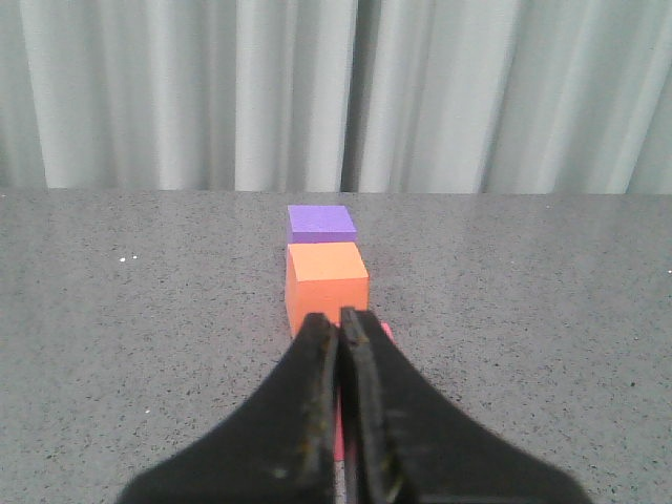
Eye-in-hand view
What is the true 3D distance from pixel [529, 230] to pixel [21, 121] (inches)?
The estimated distance from pixel [21, 121] to pixel [529, 230] is 25.7 in.
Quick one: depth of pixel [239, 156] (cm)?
The depth of pixel [239, 156] is 69.0 cm.
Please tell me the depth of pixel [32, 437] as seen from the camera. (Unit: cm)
In this image, the depth of pixel [32, 437] is roughly 32.3 cm.
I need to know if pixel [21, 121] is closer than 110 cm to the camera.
yes
